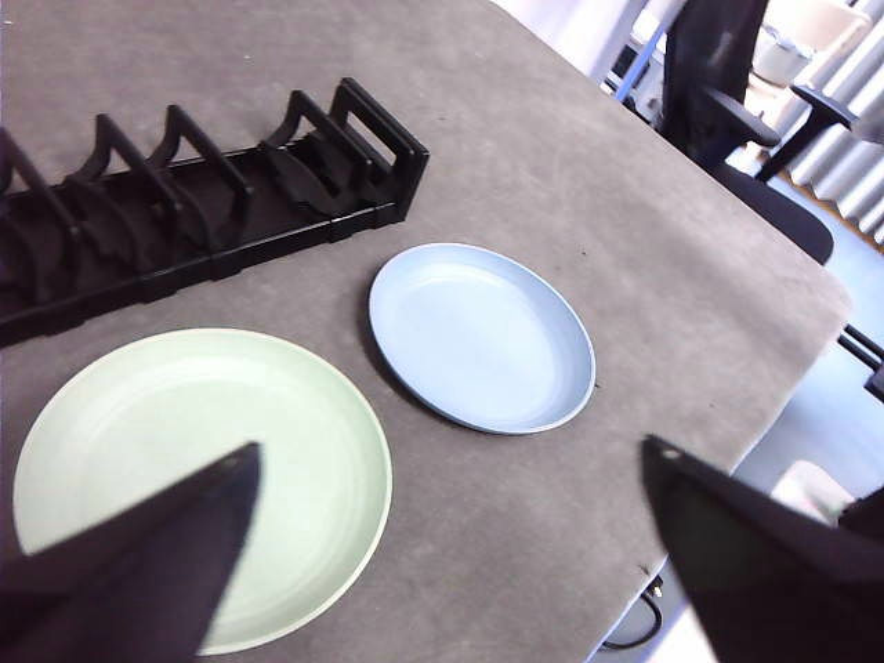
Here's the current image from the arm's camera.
<question>How far are the pincers' tips from the rack near (194, 200), in cm?</question>
<answer>about 42.6 cm</answer>
<question>How far are the pincers' tips from the blue plate near (482, 336), in cm?</question>
<answer>about 40.8 cm</answer>
<question>How far are the pincers' tips from the green plate near (207, 401), in cm?</question>
<answer>about 31.6 cm</answer>
